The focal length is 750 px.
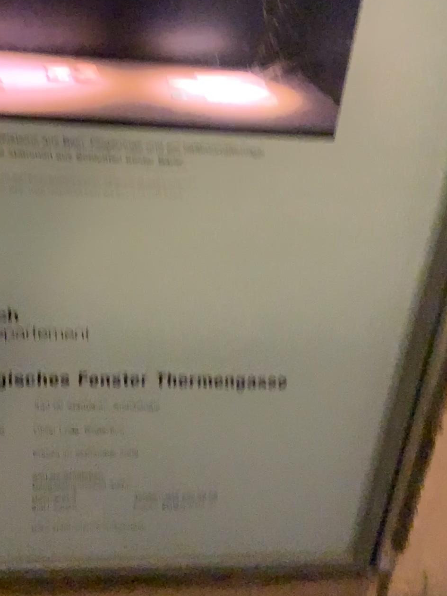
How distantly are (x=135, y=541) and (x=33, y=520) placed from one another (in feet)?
0.32

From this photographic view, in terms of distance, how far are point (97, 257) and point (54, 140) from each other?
0.31ft

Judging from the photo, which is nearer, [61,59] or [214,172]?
[214,172]

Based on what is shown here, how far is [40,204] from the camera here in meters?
0.54

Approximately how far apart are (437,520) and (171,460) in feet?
0.93

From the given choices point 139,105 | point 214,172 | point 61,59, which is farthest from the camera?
point 61,59

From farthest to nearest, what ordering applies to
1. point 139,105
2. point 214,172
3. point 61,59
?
point 61,59
point 139,105
point 214,172

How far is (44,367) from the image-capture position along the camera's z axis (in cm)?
61

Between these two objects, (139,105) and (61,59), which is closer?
(139,105)

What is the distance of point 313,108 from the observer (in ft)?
2.05

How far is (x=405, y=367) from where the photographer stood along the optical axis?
0.65 metres

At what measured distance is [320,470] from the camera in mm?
711

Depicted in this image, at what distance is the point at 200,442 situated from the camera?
675 millimetres

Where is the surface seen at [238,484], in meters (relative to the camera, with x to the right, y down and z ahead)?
(0.01, 0.17, 0.71)

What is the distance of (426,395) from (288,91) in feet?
1.00

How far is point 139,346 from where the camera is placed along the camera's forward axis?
61cm

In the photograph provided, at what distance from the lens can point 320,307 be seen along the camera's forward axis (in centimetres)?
62

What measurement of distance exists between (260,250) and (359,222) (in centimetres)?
8

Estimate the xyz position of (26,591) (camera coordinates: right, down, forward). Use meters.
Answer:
(-0.19, 0.28, 0.75)

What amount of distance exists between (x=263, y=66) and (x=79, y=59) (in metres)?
0.18

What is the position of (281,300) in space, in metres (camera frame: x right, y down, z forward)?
(0.05, 0.00, 0.61)

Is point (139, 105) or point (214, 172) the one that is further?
point (139, 105)

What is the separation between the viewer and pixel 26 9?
678 millimetres
